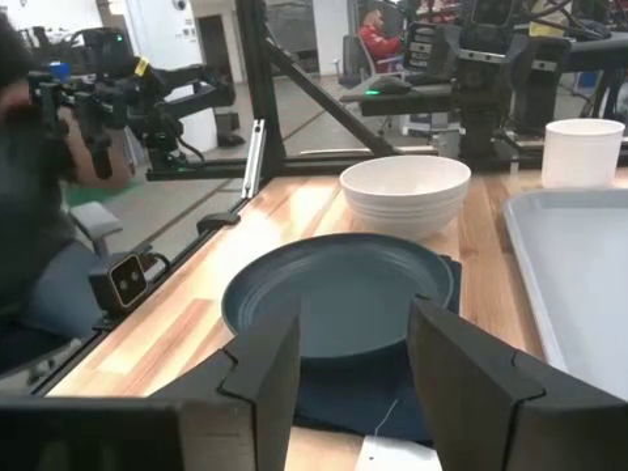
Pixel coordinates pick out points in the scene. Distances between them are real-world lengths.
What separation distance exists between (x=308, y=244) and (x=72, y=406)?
41.4cm

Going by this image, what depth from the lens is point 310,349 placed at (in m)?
0.332

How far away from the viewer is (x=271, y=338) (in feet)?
0.261

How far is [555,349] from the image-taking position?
0.941 feet

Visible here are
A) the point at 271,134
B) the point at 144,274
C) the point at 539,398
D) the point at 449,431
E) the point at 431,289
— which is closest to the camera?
the point at 539,398

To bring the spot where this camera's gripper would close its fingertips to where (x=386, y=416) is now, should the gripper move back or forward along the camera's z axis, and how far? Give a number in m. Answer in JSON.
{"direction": "forward", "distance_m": 0.158}

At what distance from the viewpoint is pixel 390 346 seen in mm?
293

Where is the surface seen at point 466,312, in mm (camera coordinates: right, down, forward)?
(132, 66, 371)

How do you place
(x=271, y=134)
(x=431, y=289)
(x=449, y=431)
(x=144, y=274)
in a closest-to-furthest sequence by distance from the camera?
(x=449, y=431) < (x=431, y=289) < (x=144, y=274) < (x=271, y=134)

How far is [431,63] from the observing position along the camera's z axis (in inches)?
20.76

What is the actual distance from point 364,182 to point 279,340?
0.478 m

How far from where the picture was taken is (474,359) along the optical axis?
72mm

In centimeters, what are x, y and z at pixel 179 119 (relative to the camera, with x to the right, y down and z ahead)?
(-26.5, -22.9, 84.6)

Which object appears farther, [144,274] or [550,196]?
[550,196]

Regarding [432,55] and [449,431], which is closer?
[449,431]

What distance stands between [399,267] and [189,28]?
352.0 centimetres

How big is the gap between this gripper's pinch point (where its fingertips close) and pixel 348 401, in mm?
195

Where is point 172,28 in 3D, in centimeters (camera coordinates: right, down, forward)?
(-108.3, -158.2, 325.2)

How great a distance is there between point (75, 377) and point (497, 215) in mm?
492

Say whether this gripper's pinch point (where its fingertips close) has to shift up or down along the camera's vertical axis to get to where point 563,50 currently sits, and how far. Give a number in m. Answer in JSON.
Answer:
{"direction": "up", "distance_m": 0.238}

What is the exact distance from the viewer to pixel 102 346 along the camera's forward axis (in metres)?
0.378

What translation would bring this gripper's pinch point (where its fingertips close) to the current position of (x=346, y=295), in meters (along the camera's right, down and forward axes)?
(0.019, 0.036, 0.286)

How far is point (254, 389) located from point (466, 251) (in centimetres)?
43.9

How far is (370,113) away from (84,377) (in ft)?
3.406

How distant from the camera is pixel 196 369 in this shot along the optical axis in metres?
0.067

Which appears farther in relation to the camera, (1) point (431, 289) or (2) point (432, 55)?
(2) point (432, 55)

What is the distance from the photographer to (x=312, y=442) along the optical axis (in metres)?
0.270
